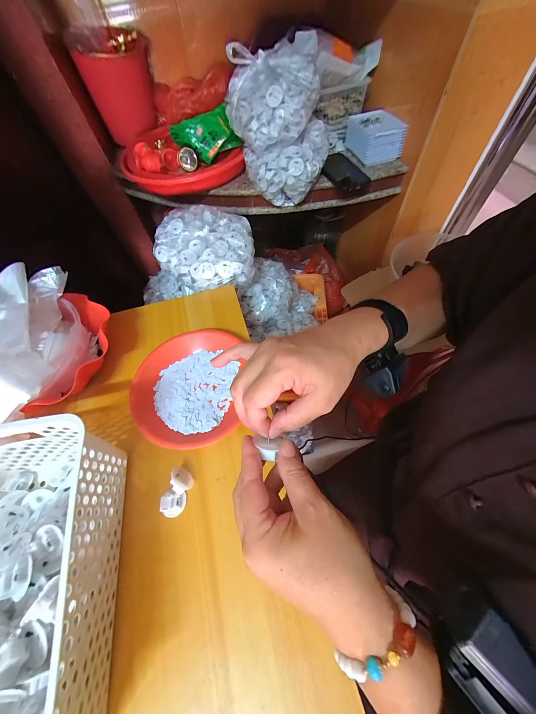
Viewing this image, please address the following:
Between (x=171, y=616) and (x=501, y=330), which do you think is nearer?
(x=501, y=330)

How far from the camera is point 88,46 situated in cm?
60.6

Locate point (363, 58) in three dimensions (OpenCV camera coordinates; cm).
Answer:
(23.1, -72.6, 59.8)

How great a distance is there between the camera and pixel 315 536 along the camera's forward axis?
16.1 centimetres

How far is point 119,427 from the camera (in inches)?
14.78

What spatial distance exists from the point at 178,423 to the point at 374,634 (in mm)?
302

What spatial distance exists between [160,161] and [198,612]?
0.848m

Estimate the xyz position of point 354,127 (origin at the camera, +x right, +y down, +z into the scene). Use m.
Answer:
(0.218, -0.580, 0.624)

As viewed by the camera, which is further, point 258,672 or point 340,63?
point 340,63

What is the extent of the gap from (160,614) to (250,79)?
864mm

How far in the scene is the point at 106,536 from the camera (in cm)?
27.1

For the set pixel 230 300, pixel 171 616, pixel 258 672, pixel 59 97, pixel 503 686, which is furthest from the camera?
pixel 59 97

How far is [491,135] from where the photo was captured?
0.573 metres

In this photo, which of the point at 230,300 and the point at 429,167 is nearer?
the point at 230,300

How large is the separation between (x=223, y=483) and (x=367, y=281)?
573 millimetres

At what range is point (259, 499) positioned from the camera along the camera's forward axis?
0.598 feet

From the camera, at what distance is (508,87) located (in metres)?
0.494

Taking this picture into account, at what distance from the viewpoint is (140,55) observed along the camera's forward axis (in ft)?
1.997

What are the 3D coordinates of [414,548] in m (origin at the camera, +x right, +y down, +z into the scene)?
(0.139, 0.182, 0.234)

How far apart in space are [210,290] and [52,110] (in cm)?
62.6

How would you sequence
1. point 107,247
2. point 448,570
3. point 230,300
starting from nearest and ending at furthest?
point 448,570 → point 230,300 → point 107,247

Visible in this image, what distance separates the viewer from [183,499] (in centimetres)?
31.5

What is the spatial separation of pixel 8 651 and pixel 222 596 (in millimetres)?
175
